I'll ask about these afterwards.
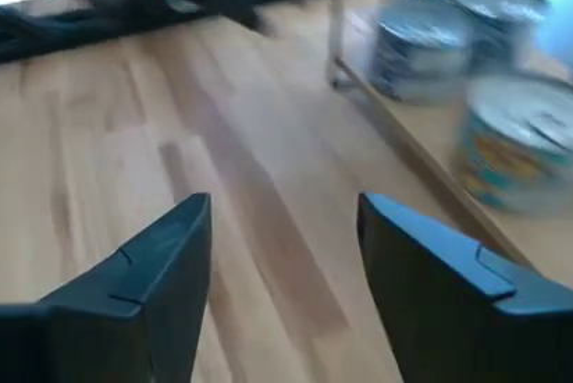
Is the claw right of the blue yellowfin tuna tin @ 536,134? no
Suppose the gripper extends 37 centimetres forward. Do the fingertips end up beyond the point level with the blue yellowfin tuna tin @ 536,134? yes
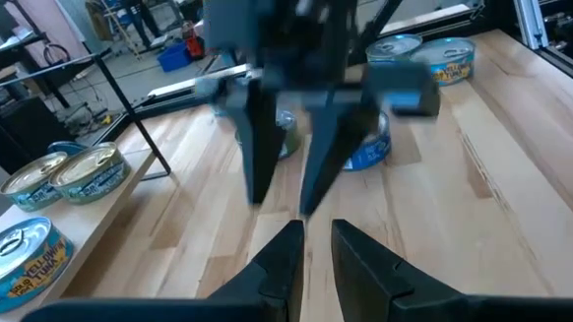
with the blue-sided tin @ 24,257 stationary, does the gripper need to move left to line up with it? yes
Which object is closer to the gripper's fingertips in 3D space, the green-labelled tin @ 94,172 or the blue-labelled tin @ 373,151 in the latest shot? the blue-labelled tin
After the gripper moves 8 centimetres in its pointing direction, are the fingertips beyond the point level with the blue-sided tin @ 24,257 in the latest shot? no
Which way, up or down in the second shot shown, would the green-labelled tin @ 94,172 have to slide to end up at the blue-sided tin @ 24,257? down
